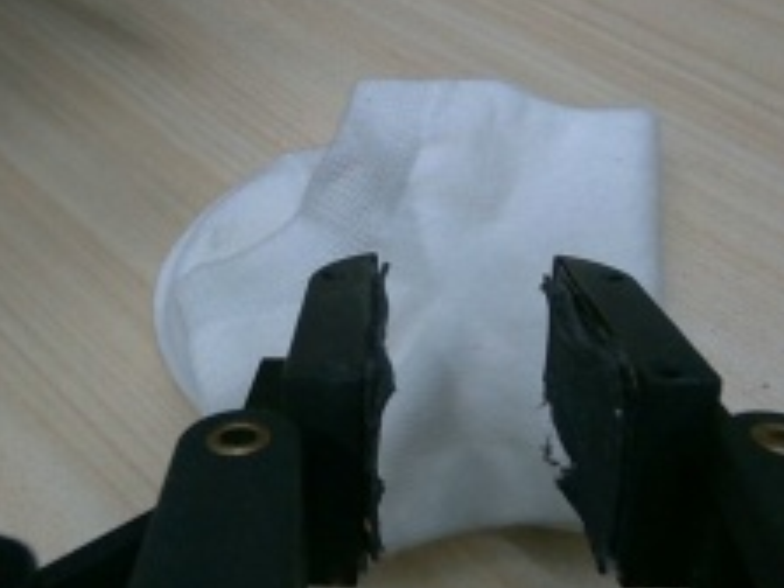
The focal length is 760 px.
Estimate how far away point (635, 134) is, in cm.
14.6
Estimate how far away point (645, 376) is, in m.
0.07
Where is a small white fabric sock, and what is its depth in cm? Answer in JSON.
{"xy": [474, 180], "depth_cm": 14.0}
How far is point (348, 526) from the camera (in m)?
0.07
